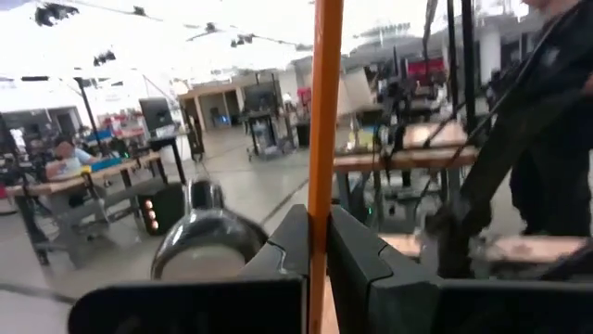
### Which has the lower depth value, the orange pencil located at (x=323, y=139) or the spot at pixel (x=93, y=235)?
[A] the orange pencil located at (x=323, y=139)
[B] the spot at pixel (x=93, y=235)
A

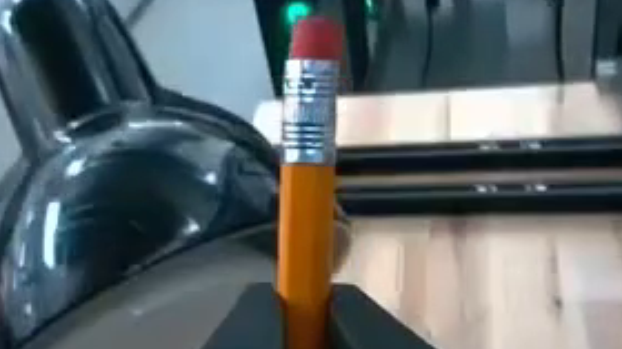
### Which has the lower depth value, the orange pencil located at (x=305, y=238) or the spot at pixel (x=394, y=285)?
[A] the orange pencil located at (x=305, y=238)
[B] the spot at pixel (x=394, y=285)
A

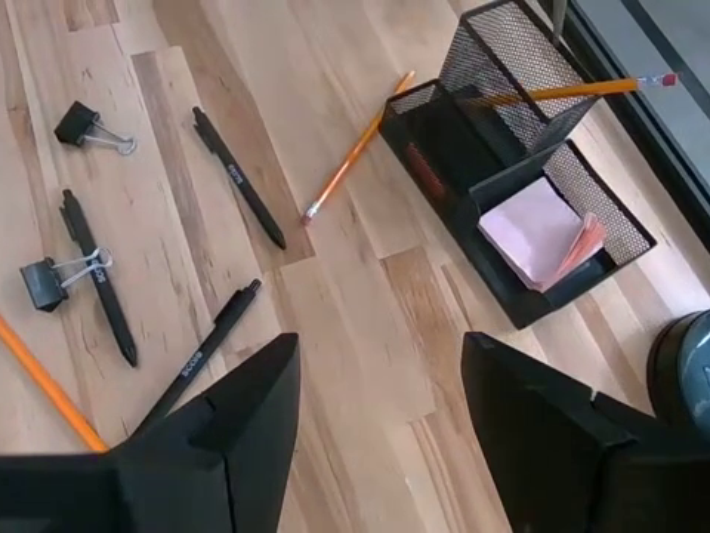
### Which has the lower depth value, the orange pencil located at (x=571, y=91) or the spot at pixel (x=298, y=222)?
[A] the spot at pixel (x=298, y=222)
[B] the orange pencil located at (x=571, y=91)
B

